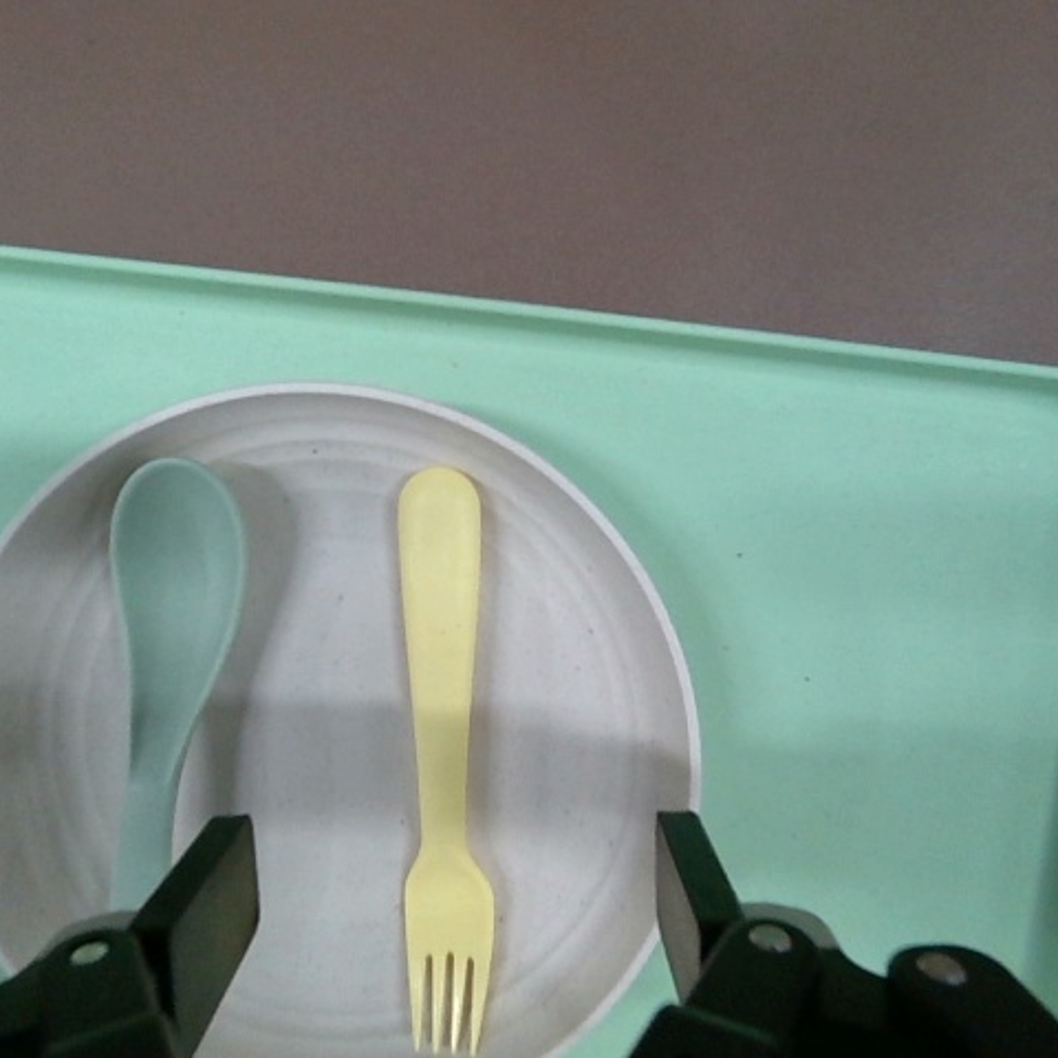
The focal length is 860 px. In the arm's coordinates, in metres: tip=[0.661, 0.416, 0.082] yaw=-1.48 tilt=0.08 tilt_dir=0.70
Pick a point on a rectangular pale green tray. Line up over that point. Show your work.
Rectangular pale green tray: pixel (895, 549)
Spot straight below the gripper: (484, 728)
Gap right in the picture ≈ 0.116 m
Gap up in the picture ≈ 0.049 m
Picture right, in the arm's axes = (cos(yaw), sin(yaw)) = (cos(-1.48), sin(-1.48)) = (0.091, -0.996)
Picture up, in the arm's axes = (-sin(yaw), cos(yaw)) = (0.996, 0.091)
Move = gap right * picture right + gap up * picture up = 0.116 * (0.091, -0.996) + 0.049 * (0.996, 0.091) = (0.059, -0.111) m
New position = tip + move = (0.661, 0.416) + (0.059, -0.111) = (0.720, 0.305) m
Distance to move = sqrt(0.059^2 + (-0.111)^2) = 0.126 m
Lined up before moving (within 0.02 m)? 0.126 >= 0.02, so no
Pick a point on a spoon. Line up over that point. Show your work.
Spoon: pixel (177, 523)
Spot straight below the gripper: (484, 728)
Gap right in the picture ≈ -0.078 m
Gap up in the picture ≈ 0.060 m
Picture right, in the arm's axes = (cos(yaw), sin(yaw)) = (cos(-1.48), sin(-1.48)) = (0.091, -0.996)
Picture up, in the arm's axes = (-sin(yaw), cos(yaw)) = (0.996, 0.091)
Move = gap right * picture right + gap up * picture up = -0.078 * (0.091, -0.996) + 0.060 * (0.996, 0.091) = (0.053, 0.083) m
New position = tip + move = (0.661, 0.416) + (0.053, 0.083) = (0.714, 0.499) m
Distance to move = sqrt(0.053^2 + 0.083^2) = 0.098 m
Lined up before moving (within 0.02 m)? 0.098 >= 0.02, so no
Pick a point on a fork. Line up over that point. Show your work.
Fork: pixel (450, 909)
Spot straight below the gripper: (484, 728)
Gap right in the picture ≈ -0.010 m
Gap up in the picture ≈ -0.049 m
Picture right, in the arm's axes = (cos(yaw), sin(yaw)) = (cos(-1.48), sin(-1.48)) = (0.091, -0.996)
Picture up, in the arm's axes = (-sin(yaw), cos(yaw)) = (0.996, 0.091)
Move = gap right * picture right + gap up * picture up = -0.010 * (0.091, -0.996) + (-0.049) * (0.996, 0.091) = (-0.050, 0.006) m
New position = tip + move = (0.661, 0.416) + (-0.050, 0.006) = (0.611, 0.422) m
Distance to move = sqrt((-0.050)^2 + 0.006^2) = 0.050 m
Lined up before moving (within 0.02 m)? 0.050 >= 0.02, so no
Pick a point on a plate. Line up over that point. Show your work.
Plate: pixel (583, 699)
Spot straight below the gripper: (484, 728)
Gap right in the picture ≈ 0.028 m
Gap up in the picture ≈ 0.008 m
Picture right, in the arm's axes = (cos(yaw), sin(yaw)) = (cos(-1.48), sin(-1.48)) = (0.091, -0.996)
Picture up, in the arm's axes = (-sin(yaw), cos(yaw)) = (0.996, 0.091)
Move = gap right * picture right + gap up * picture up = 0.028 * (0.091, -0.996) + 0.008 * (0.996, 0.091) = (0.011, -0.027) m
New position = tip + move = (0.661, 0.416) + (0.011, -0.027) = (0.672, 0.389) m
Distance to move = sqrt(0.011^2 + (-0.027)^2) = 0.029 m
Lined up before moving (within 0.02 m)? 0.029 >= 0.02, so no
